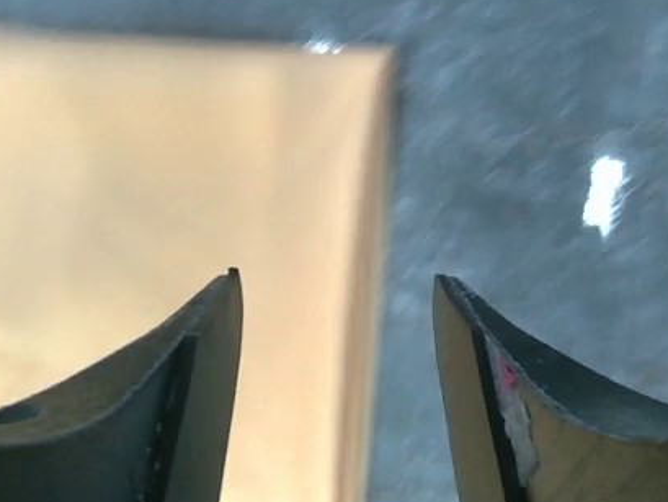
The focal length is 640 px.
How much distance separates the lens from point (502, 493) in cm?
8.7

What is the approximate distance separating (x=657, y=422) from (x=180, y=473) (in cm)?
6.3

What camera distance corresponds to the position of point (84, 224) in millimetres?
265

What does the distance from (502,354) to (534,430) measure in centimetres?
2.5

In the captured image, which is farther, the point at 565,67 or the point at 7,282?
the point at 7,282

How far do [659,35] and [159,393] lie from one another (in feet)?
0.574

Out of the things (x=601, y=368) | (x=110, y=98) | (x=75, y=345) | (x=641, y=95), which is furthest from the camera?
(x=75, y=345)

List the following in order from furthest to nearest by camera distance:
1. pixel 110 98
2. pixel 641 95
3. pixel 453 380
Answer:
pixel 110 98
pixel 641 95
pixel 453 380

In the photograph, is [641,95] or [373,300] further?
[373,300]

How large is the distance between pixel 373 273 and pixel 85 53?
0.458 ft

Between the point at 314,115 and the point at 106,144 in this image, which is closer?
the point at 314,115

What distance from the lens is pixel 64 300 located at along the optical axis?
0.278 metres

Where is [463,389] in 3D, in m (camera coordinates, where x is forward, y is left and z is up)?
(0.113, -0.023, -0.024)

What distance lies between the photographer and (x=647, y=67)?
0.187 m

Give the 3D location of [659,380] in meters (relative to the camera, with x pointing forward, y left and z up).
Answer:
(0.213, -0.108, -0.043)

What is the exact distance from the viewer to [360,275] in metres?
0.235

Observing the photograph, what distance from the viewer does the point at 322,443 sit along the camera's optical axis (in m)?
0.259

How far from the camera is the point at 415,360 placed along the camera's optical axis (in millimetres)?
239

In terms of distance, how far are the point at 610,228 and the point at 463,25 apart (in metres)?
0.081

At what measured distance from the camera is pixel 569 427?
2.59 inches

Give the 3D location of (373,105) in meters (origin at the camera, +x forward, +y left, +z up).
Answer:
(0.215, -0.013, 0.050)

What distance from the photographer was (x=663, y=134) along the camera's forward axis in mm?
191

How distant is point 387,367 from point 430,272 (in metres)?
0.042
